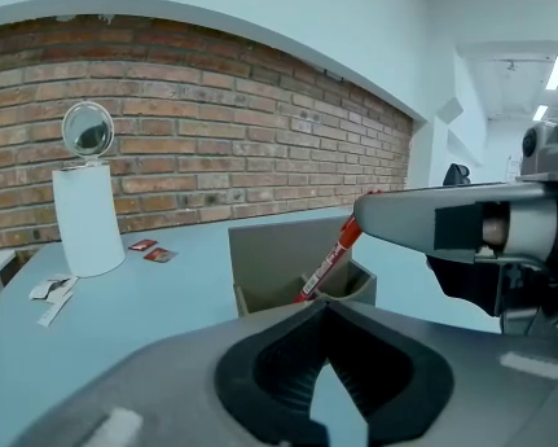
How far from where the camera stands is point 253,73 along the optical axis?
592mm

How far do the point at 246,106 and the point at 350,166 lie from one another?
60.4 centimetres

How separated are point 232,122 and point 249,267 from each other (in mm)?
588

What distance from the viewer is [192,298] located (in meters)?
0.316

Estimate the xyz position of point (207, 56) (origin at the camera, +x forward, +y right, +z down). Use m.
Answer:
(0.506, -0.256, -0.525)

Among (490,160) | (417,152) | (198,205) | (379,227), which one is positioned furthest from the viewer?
(490,160)

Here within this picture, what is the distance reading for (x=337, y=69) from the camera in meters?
0.655

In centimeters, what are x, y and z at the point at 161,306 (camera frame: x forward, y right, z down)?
(29.1, -19.1, 13.1)

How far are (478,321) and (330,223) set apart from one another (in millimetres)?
313

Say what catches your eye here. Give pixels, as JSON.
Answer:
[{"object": "red pen", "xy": [326, 264]}]

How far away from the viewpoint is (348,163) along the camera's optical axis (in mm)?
942

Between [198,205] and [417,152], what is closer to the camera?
[198,205]

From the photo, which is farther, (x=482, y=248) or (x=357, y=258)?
(x=357, y=258)

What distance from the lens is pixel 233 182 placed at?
0.687 m

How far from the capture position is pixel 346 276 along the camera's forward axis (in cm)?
24.8

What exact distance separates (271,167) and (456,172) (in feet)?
7.040

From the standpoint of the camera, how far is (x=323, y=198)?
36.02 inches

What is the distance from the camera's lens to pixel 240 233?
7.42 inches
